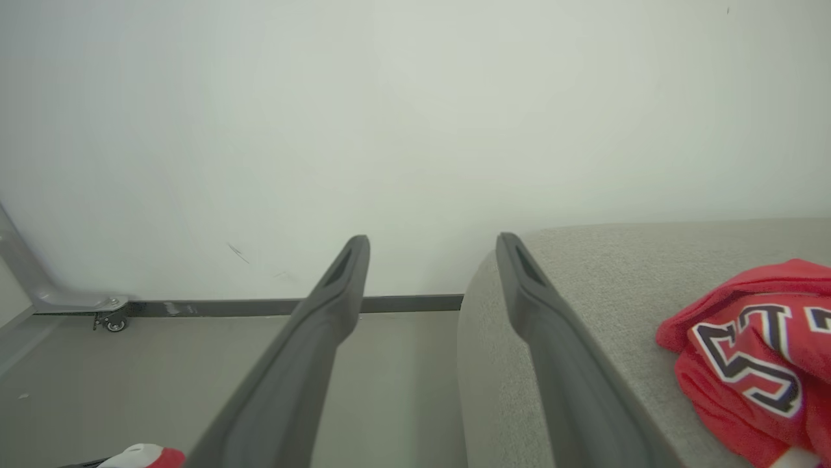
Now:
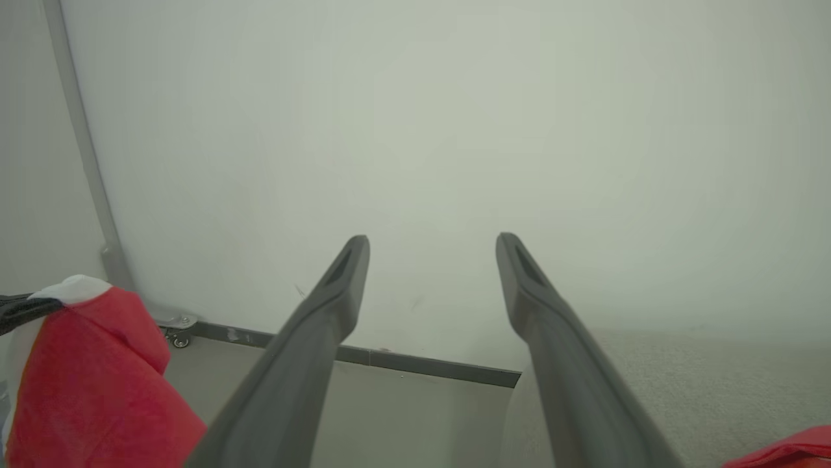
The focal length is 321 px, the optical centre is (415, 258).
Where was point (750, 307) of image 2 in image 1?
[685, 194]
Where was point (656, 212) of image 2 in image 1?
[588, 105]
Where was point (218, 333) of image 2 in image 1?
[156, 310]
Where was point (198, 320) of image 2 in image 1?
[130, 299]
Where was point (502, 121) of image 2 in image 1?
[414, 14]
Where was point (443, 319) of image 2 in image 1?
[392, 253]
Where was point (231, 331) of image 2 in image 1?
[169, 305]
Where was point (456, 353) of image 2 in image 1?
[410, 286]
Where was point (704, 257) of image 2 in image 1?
[638, 148]
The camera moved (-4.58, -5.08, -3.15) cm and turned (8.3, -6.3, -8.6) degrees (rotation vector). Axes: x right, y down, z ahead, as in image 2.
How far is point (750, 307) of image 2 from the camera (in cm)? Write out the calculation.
In image 1: (685, 194)
Lens distortion: too large to triangulate
Depth by eye: about 61.1 cm
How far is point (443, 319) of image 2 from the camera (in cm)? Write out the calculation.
In image 1: (392, 253)
Lens distortion: small
With the camera's turn undone = (392, 253) rotated by (-8.3, 6.3, 8.6) degrees = (425, 299)
Shift in y = 299 - 319 = -20 px
Pixels from centre = 299 - 258 = 41 px
Depth = (focal length * move down - pixels from centre * move ahead) / shift = (321 * (-5.08) - 41 * (-3.15)) / (-20) = (-1630.68 - (-129.15)) / (-20) = -1501.53 / (-20) = 75.1 cm
